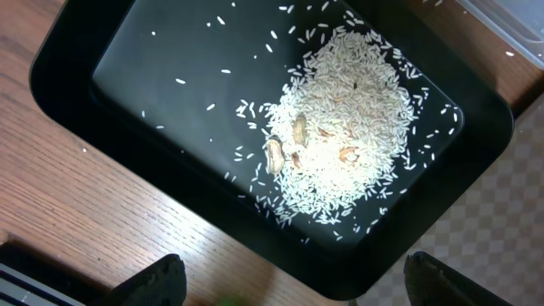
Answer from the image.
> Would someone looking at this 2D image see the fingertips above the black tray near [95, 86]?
No
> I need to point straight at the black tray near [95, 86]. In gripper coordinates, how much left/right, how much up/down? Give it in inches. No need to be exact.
Left by 6 inches / up by 1 inch
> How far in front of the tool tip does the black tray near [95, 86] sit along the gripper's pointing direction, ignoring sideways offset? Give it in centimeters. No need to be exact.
Approx. 15 centimeters
